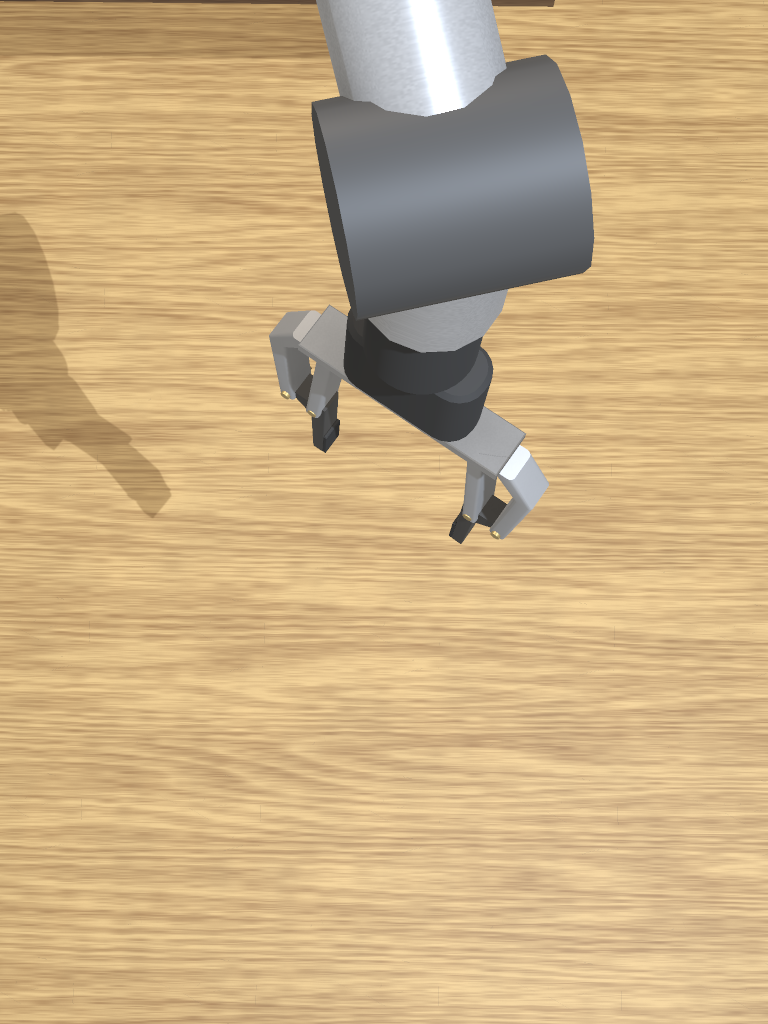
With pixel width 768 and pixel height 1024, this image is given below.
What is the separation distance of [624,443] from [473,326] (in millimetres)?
1206

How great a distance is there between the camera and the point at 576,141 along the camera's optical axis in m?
0.511

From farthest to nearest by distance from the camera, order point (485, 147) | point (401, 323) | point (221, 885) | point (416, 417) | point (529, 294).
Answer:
1. point (529, 294)
2. point (221, 885)
3. point (416, 417)
4. point (401, 323)
5. point (485, 147)

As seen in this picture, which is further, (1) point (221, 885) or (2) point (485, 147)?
(1) point (221, 885)

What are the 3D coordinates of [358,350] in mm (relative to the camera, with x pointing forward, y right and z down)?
(668, -10, -63)

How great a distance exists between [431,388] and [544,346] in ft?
3.833

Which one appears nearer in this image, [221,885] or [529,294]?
[221,885]

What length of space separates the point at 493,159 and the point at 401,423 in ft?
4.168

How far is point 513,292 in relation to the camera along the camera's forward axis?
1810 mm

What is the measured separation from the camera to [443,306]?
22.31 inches

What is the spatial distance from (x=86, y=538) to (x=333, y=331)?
3.558 ft

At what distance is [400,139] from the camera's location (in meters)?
0.512

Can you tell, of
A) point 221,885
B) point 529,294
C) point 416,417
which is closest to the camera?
point 416,417

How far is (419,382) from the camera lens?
0.640 meters

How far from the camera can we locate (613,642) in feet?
5.688

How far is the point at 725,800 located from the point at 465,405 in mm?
1134

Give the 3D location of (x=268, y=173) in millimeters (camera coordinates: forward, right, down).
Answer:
(1837, -124, -364)

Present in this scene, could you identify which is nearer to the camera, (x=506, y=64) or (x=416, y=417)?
(x=506, y=64)

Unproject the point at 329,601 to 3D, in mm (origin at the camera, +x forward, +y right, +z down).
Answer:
(1741, -55, 91)

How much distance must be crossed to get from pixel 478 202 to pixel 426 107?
3.3 centimetres

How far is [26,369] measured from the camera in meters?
1.791

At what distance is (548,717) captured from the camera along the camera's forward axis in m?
1.718

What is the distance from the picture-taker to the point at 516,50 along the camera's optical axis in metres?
1.868
